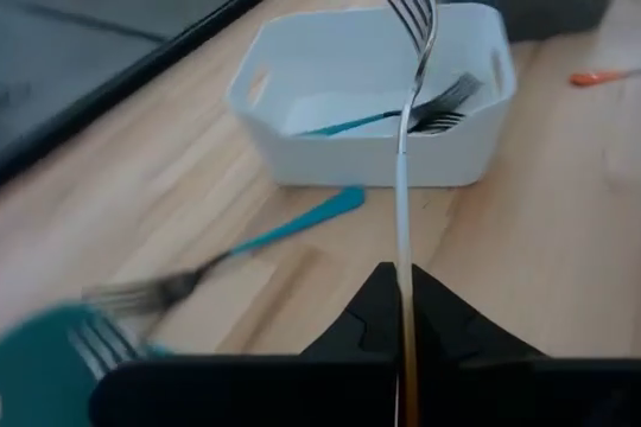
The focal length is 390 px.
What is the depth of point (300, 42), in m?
0.347
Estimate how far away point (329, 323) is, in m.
0.242
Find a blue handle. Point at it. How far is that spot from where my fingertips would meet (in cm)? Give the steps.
Where the fingertips would meet: pixel (402, 284), depth ≈ 11.0 cm
Blue handle: pixel (347, 201), depth ≈ 29.9 cm
Forward = object depth - fingertip depth = 29.9 - 11.0 = 18.9 cm
Right of the fingertips ≈ -2.5 cm
Down from the fingertips ≈ -3.1 cm
Total distance = √(forward² + right² + down²) = √(18.9² + (-2.5)² + (-3.1)²) = 19.3 cm
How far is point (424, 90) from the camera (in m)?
0.368
